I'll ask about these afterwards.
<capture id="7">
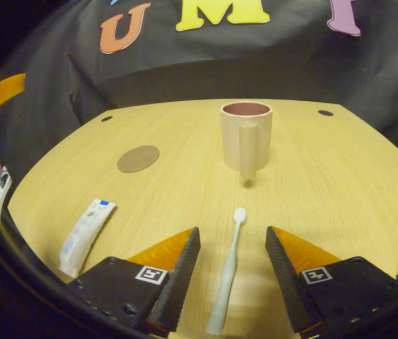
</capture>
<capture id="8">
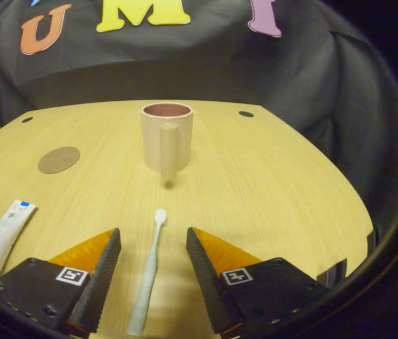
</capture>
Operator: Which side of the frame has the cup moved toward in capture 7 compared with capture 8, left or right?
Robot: right
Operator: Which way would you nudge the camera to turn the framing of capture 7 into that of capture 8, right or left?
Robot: right
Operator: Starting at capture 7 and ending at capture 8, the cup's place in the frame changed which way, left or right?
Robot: left
